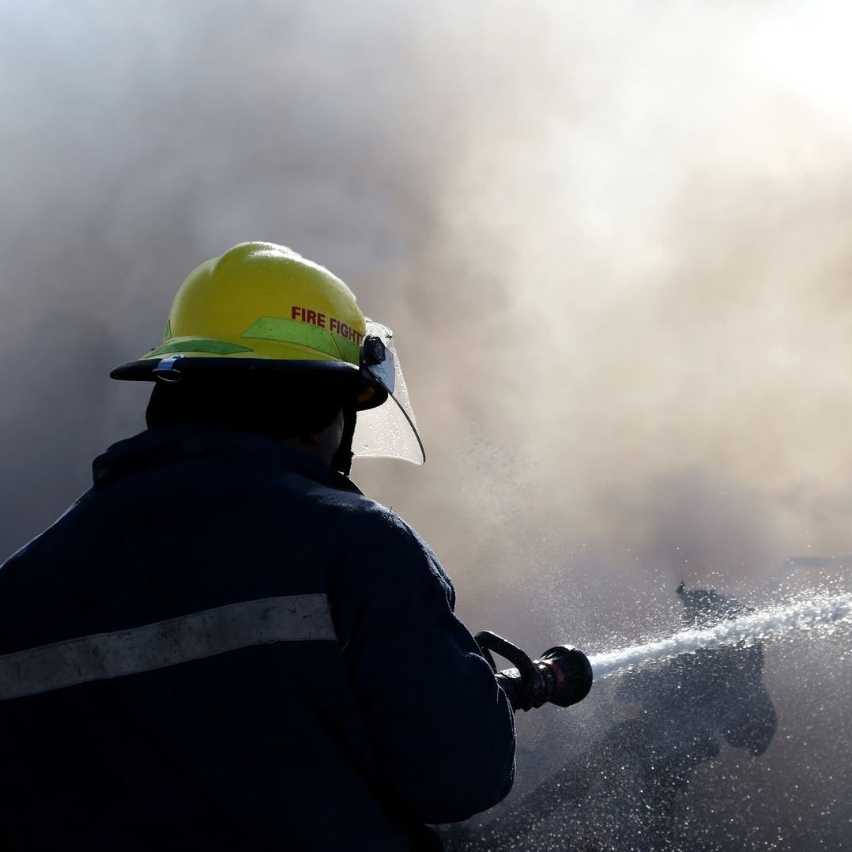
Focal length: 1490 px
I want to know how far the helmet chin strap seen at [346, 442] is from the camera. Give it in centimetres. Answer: about 162.7 cm
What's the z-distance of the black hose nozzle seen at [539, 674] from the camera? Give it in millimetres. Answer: about 1770 mm
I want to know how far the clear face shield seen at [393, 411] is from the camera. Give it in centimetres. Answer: about 200.7 cm
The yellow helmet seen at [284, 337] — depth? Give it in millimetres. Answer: about 1611 mm
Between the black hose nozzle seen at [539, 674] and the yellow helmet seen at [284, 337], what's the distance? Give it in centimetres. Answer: about 50.0 cm
